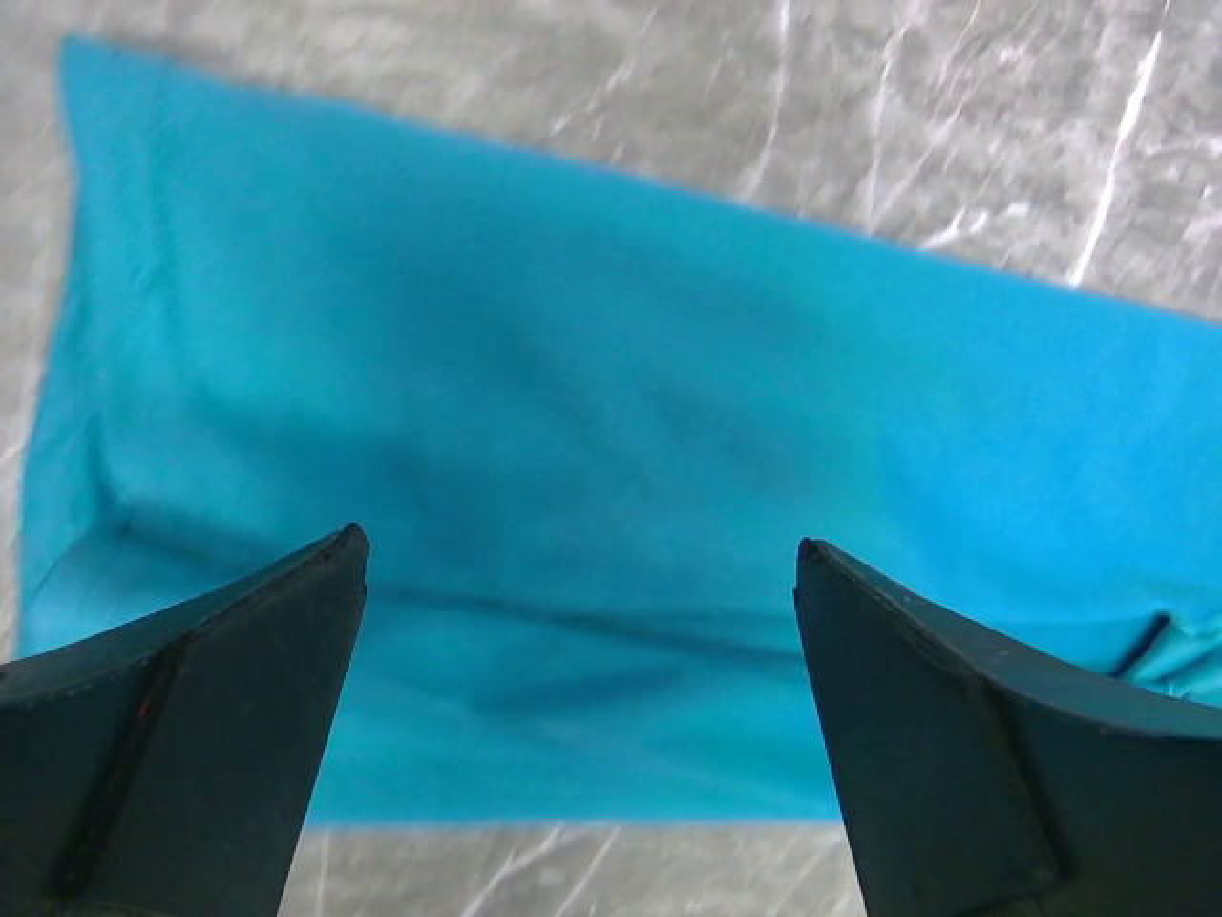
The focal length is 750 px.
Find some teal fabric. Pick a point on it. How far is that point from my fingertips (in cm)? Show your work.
Where the fingertips would meet: at (578, 552), depth ≈ 14.9 cm
Teal fabric: at (583, 390), depth ≈ 20.7 cm
Forward = object depth − fingertip depth = 20.7 − 14.9 = 5.8 cm
Right of the fingertips ≈ -0.1 cm
Down from the fingertips ≈ -3.8 cm
Straight-line distance = √(forward² + right² + down²) = √(5.8² + (-0.1)² + (-3.8)²) = 6.9 cm
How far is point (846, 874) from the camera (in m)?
0.291
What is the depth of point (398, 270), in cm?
18.7
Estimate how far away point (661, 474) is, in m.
0.218
